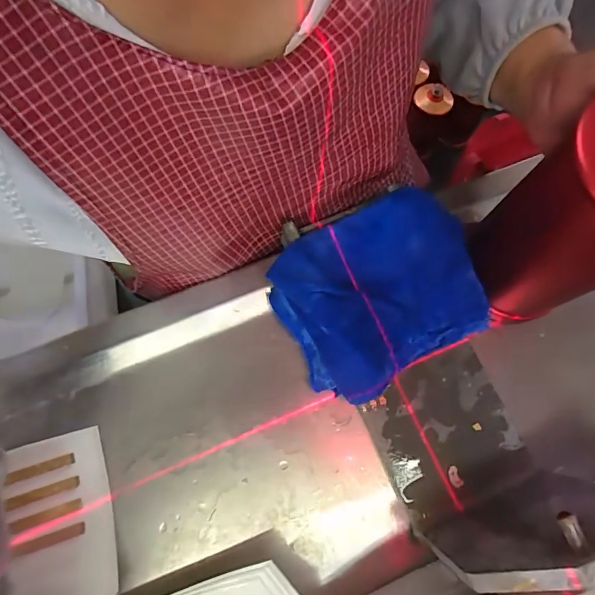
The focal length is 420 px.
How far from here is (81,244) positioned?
0.796 ft

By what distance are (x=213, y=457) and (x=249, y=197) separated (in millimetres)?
191

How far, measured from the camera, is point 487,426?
314mm

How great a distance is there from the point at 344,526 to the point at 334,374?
110 mm

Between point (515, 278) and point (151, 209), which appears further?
point (515, 278)

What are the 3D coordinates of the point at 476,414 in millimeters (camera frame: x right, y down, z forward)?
(134, 88, 316)

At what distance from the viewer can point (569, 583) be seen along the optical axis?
187 millimetres

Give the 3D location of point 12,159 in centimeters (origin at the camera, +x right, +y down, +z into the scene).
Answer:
(-11.9, -5.8, 17.6)

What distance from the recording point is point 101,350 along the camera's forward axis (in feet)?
1.09

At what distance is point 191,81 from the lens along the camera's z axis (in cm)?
19.4

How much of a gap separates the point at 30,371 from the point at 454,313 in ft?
1.04

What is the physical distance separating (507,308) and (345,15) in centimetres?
24.0

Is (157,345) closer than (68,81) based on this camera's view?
No

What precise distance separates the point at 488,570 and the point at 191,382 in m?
0.23

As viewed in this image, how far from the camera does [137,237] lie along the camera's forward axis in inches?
10.24

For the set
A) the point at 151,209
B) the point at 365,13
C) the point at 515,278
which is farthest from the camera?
the point at 515,278

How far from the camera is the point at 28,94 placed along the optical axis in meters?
0.17

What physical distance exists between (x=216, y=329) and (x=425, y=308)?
0.536 feet

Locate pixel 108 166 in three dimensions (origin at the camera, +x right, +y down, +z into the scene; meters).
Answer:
(-0.094, -0.065, 0.209)

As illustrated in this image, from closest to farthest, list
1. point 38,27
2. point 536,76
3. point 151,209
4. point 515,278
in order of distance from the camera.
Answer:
point 38,27
point 151,209
point 536,76
point 515,278

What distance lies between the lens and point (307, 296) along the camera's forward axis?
29.7 centimetres

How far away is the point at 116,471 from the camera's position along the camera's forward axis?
12.18 inches
